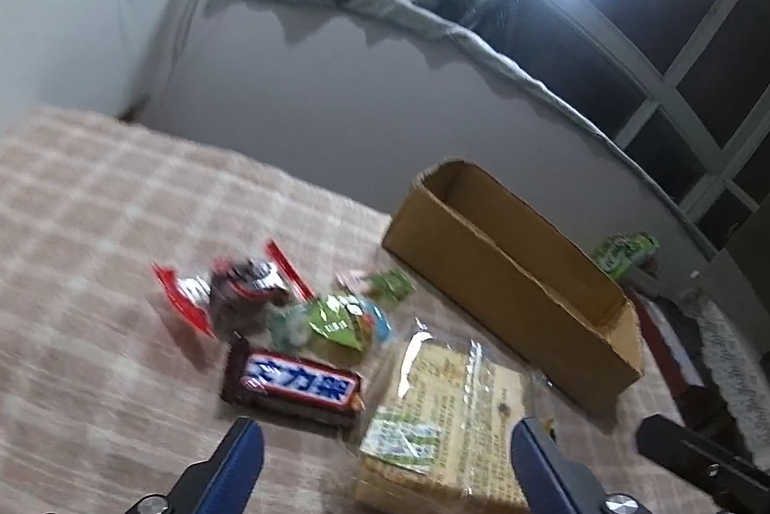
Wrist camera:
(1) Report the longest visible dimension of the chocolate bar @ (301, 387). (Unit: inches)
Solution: close to 2.7 inches
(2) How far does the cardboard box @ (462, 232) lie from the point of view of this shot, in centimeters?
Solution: About 29.9 centimeters.
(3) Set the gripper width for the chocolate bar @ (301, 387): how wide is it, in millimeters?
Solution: The chocolate bar @ (301, 387): about 29 millimeters.
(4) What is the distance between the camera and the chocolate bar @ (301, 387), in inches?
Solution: That's 7.5 inches.
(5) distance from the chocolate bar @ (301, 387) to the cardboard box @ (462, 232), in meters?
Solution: My estimate is 0.176 meters.
